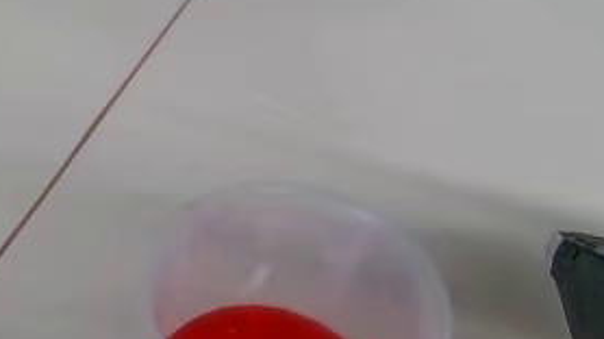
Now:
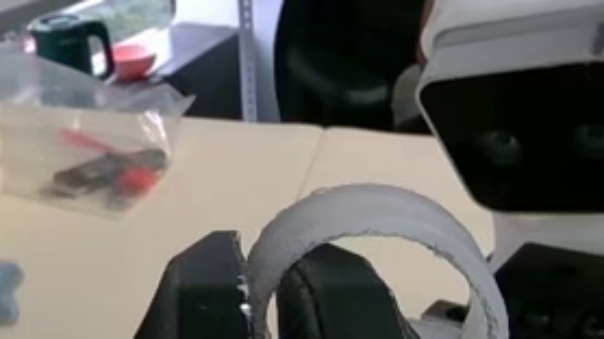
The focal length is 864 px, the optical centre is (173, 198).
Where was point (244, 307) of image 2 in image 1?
on the gripper
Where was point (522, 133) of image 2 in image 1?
moved
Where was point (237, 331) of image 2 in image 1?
on the gripper
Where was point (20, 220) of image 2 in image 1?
out of view
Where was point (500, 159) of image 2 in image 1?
moved
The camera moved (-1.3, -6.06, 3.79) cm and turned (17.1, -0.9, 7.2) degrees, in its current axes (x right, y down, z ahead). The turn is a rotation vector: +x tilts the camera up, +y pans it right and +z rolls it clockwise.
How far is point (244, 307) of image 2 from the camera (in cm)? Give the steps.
Match in image 1: it moves with the camera, so can't triangulate
Estimated depth ≈ 7.7 cm
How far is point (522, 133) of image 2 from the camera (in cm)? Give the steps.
Match in image 1: it moved, so can't triangulate
Estimated depth ≈ 15.7 cm
